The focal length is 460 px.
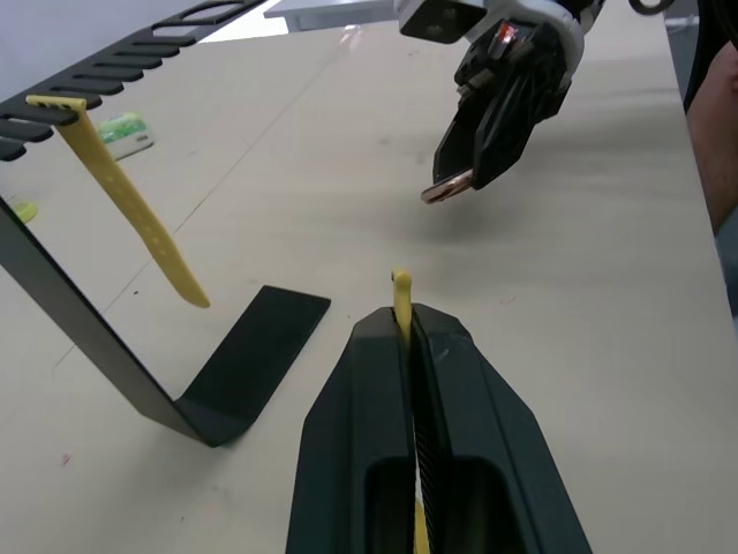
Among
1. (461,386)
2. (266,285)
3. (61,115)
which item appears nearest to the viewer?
(461,386)

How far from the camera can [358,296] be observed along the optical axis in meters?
0.295

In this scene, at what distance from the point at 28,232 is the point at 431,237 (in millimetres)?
234

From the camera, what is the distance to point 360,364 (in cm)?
7.1

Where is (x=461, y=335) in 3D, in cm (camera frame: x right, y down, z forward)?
(1.7, 1.0, 7.7)

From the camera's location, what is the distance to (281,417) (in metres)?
0.242

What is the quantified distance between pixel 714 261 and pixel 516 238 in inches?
4.37

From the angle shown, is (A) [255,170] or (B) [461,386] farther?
(A) [255,170]

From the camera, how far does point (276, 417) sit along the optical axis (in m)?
0.243

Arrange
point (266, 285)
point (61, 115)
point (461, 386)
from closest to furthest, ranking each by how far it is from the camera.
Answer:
point (461, 386) → point (61, 115) → point (266, 285)

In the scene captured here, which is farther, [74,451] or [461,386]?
[74,451]

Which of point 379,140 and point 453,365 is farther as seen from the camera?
point 379,140

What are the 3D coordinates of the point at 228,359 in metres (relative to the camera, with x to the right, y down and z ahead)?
(-0.082, 0.050, 0.275)

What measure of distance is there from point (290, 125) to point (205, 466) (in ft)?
1.259

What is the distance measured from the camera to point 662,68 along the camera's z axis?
0.420m

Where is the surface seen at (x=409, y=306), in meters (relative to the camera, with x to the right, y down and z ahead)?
(0.009, 0.006, 0.088)

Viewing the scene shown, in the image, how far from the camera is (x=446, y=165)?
28.6 cm

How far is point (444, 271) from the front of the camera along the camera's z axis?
0.954 feet

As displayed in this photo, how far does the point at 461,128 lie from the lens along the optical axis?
0.287 m

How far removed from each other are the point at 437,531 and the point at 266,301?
252 mm

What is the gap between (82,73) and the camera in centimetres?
17.2

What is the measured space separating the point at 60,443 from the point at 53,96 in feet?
0.666

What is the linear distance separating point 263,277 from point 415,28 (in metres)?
0.196
